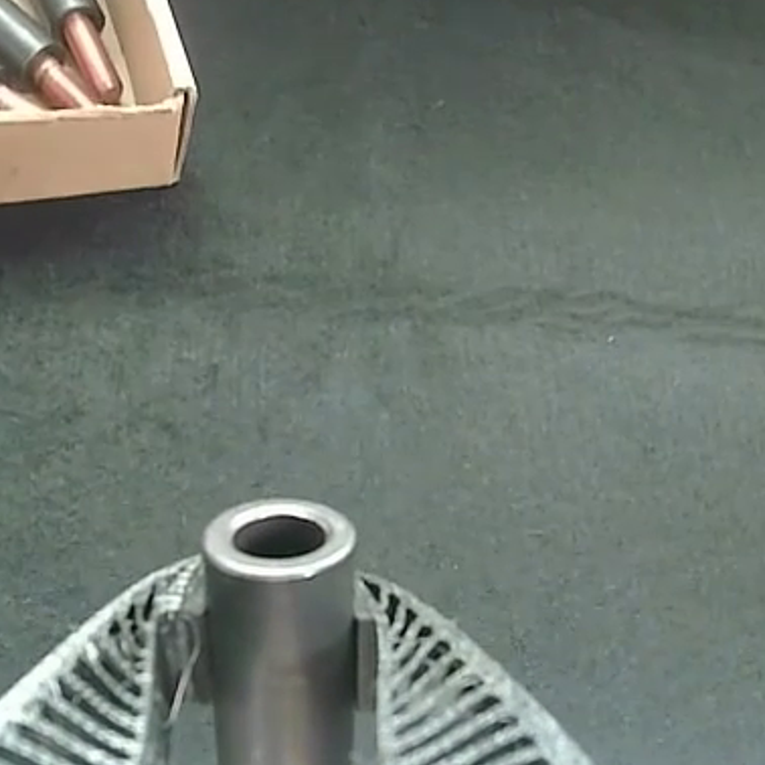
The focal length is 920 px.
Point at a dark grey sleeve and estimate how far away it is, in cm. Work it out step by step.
Position in the image: (278, 670)
Endpoints: (201, 652), (359, 652)
Size in the image = 359 - 201 = 158 px
Physical size ≈ 2.1 cm
Depth = focal length × physical size / size in the image = 920 × 2.1 / 158 = 12.2 cm
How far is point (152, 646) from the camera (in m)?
0.110
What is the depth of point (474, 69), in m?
0.359
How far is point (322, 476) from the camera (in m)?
0.277
